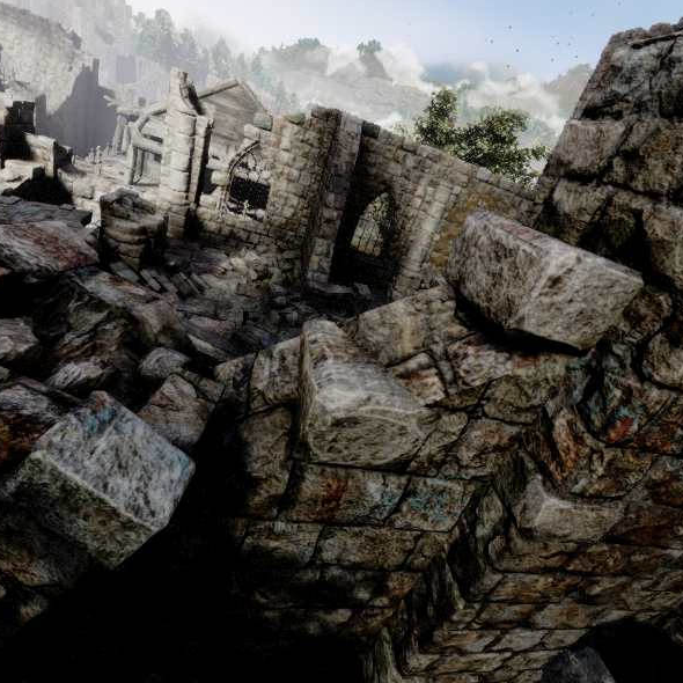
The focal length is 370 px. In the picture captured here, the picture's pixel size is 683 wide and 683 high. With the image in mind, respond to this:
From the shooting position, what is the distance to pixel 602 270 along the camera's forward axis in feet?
5.06

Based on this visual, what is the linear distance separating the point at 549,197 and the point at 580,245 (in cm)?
46

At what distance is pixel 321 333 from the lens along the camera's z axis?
2.16 meters

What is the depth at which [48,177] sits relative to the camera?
12765 millimetres

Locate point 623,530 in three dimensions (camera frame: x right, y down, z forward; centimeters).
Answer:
(155, 104, 209)

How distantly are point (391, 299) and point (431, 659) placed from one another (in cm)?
1314

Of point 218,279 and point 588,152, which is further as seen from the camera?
point 218,279

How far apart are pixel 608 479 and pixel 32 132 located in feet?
60.6

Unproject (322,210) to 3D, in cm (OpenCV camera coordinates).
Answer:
(-64, -433, 1202)

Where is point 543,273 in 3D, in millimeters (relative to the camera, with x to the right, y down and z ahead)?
(840, -285, 1548)

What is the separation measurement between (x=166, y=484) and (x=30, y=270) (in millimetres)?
1240

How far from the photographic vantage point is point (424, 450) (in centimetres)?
202

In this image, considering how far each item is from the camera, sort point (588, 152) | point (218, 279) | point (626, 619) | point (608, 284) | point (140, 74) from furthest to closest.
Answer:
point (140, 74) > point (218, 279) > point (626, 619) > point (588, 152) > point (608, 284)

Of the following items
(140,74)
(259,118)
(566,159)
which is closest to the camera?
(566,159)

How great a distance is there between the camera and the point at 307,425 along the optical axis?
70.9 inches

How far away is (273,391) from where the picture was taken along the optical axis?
2.16 m

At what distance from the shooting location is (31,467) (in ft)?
3.55

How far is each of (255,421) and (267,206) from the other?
1431 cm

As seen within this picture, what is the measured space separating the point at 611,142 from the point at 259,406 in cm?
232

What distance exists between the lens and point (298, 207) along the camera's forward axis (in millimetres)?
14838

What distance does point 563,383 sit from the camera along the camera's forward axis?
74.8 inches

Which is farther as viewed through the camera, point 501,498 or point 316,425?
point 501,498

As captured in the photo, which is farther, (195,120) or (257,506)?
(195,120)
